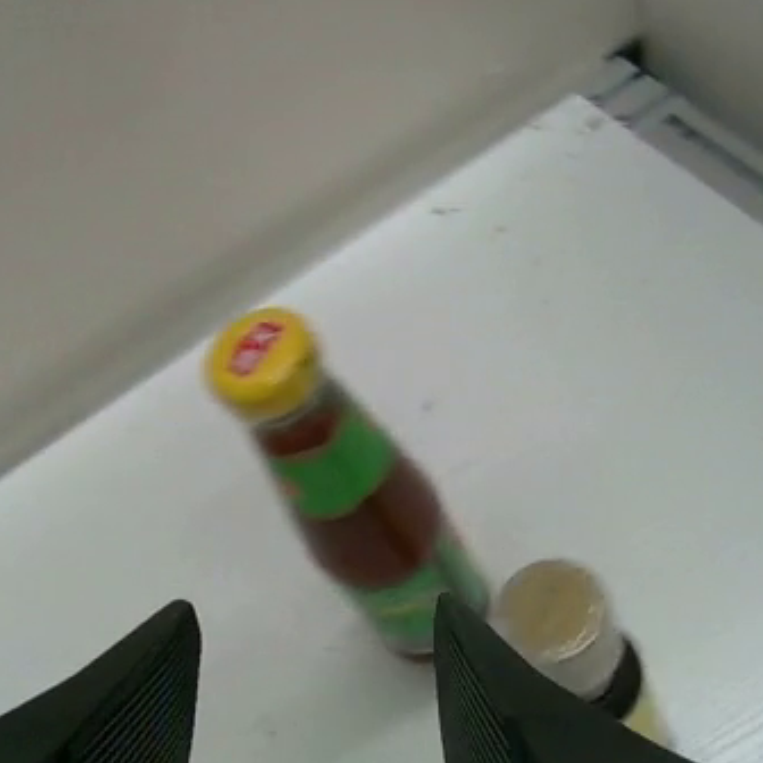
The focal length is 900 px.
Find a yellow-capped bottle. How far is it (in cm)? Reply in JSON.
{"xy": [369, 512], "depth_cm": 29.3}
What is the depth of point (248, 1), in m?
0.445
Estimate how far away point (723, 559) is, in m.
0.368
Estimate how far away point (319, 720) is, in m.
0.397
